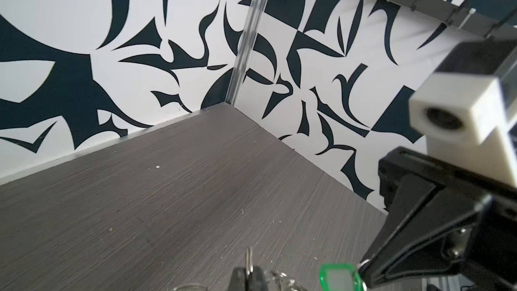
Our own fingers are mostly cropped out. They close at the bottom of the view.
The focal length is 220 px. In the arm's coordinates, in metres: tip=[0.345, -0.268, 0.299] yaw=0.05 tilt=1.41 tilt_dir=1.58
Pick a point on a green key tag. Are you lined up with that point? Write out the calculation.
Green key tag: at (347, 282)
Spot straight below the gripper: (243, 283)
Error right in the image: about 0.085 m
Error up in the image: about 0.028 m
Image right, in the arm's axes = (cos(yaw), sin(yaw)) = (cos(0.05), sin(0.05)) = (0.999, 0.050)
Image up, in the arm's axes = (-sin(yaw), cos(yaw)) = (-0.050, 0.999)
Move = error right * image right + error up * image up = 0.085 * (0.999, 0.050) + 0.028 * (-0.050, 0.999) = (0.084, 0.032) m
Goal = tip + move = (0.345, -0.268) + (0.084, 0.032) = (0.429, -0.236) m
Distance to move = sqrt(0.084^2 + 0.032^2) = 0.090 m
Lined up (within 0.02 m)? 0.090 >= 0.02, so no
